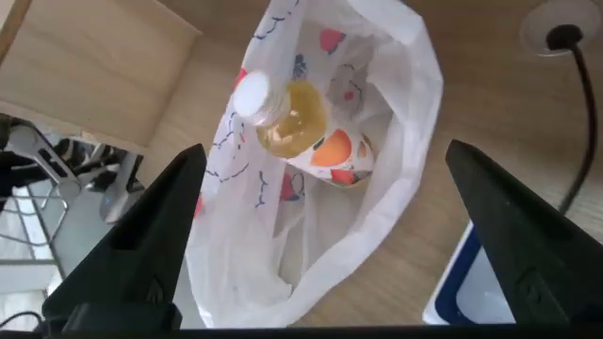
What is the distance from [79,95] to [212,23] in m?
0.271

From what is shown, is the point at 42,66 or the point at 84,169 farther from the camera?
the point at 84,169

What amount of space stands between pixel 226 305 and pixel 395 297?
163 millimetres

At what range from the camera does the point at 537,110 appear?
0.265 metres

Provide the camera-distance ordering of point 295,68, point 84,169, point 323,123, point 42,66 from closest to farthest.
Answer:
1. point 323,123
2. point 295,68
3. point 42,66
4. point 84,169

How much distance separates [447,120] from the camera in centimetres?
30.6

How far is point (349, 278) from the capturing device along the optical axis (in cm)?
32.0

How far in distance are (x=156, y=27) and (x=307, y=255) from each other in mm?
492

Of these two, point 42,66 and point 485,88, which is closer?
point 485,88

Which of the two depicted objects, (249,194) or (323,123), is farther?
(249,194)

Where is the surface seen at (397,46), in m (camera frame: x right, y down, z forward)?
(0.083, -0.108, 0.267)

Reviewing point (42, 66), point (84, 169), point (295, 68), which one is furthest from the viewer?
point (84, 169)

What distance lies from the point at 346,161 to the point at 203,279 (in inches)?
6.98

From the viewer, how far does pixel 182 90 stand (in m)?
0.593

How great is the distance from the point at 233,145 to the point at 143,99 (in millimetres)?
397

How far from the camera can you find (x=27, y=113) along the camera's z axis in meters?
0.490

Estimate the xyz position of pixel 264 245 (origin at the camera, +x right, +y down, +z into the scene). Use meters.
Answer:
(-0.044, 0.089, 0.359)

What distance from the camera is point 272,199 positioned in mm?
364

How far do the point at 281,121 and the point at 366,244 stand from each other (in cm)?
11.3

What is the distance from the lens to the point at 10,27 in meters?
0.438

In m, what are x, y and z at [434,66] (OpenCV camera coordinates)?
(0.108, -0.084, 0.250)

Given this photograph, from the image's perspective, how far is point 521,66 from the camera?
0.281 m

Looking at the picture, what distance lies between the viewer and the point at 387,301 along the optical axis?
0.955 feet
